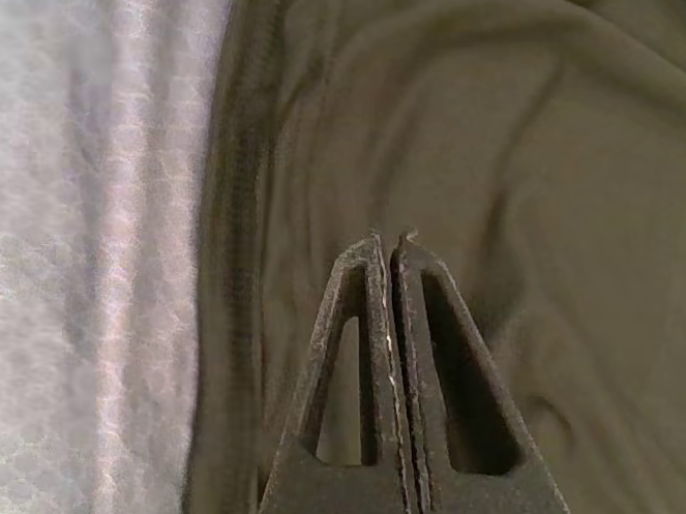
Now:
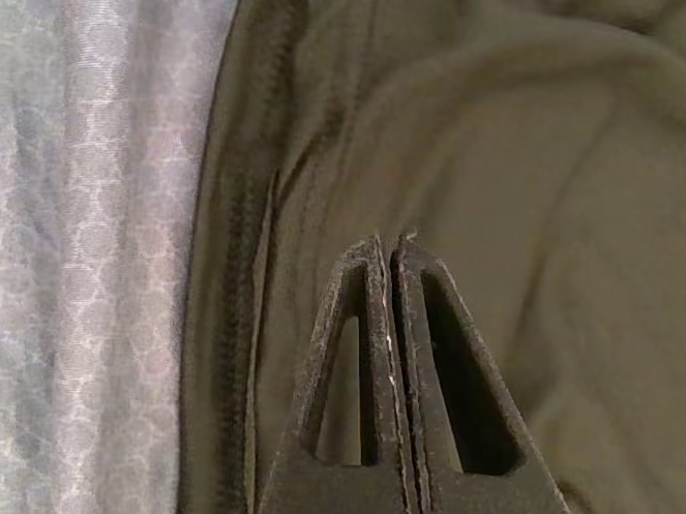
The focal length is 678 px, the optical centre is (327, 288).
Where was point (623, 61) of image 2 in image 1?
[561, 27]
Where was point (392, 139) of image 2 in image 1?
[365, 85]
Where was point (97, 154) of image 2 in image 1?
[131, 75]
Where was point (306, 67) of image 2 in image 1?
[294, 30]
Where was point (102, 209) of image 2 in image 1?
[135, 116]
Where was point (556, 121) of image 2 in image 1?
[506, 76]
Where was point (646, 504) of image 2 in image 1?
[622, 424]
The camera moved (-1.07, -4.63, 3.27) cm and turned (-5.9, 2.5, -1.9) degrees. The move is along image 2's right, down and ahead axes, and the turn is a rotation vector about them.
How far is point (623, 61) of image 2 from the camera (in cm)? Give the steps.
In image 1: (561, 27)
Lens distortion: small
Corrected for the turn = (561, 27) rotated by (5.9, -2.5, 1.9) degrees = (548, -44)
Disparity in y = -44 - 61 = -105 px
Pixels from centre = -44 - 288 = -332 px
Depth = (focal length * move down - pixels from centre * move ahead) / disparity = (678 * (-4.63) - (-332) * 3.27) / (-105) = (-3139.14 - (-1085.64)) / (-105) = -2053.5 / (-105) = 19.6 cm
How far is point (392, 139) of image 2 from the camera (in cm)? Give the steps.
In image 1: (365, 85)
Lens distortion: small
Corrected for the turn = (365, 85) rotated by (5.9, -2.5, 1.9) degrees = (344, 8)
Disparity in y = 8 - 139 = -131 px
Pixels from centre = 8 - 288 = -280 px
Depth = (focal length * move down - pixels from centre * move ahead) / disparity = (678 * (-4.63) - (-280) * 3.27) / (-131) = (-3139.14 - (-915.6)) / (-131) = -2223.54 / (-131) = 17.0 cm
